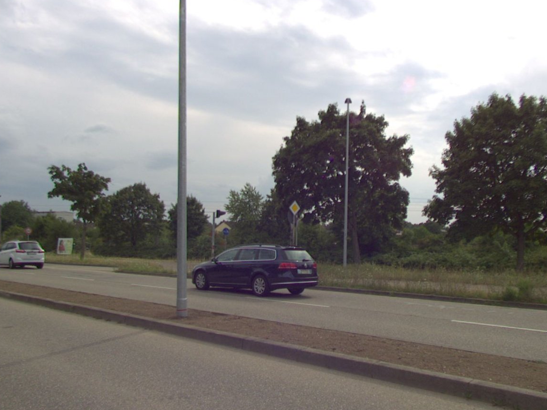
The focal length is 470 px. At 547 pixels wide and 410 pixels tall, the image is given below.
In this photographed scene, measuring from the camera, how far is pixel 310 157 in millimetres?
29743

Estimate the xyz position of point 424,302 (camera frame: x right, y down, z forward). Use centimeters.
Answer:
(387, 244, 1192)

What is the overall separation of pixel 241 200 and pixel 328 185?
4517 centimetres

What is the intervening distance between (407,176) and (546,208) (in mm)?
8753

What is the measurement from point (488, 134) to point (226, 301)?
25449 mm

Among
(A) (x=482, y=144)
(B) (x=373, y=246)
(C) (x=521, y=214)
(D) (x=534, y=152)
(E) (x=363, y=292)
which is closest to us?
(E) (x=363, y=292)

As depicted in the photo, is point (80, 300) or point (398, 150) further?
point (398, 150)

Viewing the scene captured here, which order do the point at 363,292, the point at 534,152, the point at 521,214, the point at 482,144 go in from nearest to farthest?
the point at 363,292
the point at 534,152
the point at 482,144
the point at 521,214

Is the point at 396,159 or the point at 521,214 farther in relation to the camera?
the point at 521,214

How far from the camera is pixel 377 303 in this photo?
11.5m

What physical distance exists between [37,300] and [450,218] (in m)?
28.9

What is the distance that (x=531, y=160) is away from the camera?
28.7m

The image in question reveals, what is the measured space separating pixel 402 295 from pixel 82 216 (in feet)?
114

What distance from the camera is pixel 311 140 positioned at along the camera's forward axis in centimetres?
3099

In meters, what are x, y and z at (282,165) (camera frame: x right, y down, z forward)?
(0.64, -2.72, 34.21)

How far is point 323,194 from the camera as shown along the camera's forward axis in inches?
1413

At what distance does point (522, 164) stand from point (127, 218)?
58.6m

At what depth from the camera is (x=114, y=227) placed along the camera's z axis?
72.0 meters

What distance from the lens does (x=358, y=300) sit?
40.6 feet

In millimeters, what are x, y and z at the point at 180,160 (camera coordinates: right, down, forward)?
(-1635, -756, 8471)

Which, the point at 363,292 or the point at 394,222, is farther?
the point at 394,222

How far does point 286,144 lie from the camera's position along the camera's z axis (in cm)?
3551

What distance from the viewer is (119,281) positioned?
17013mm
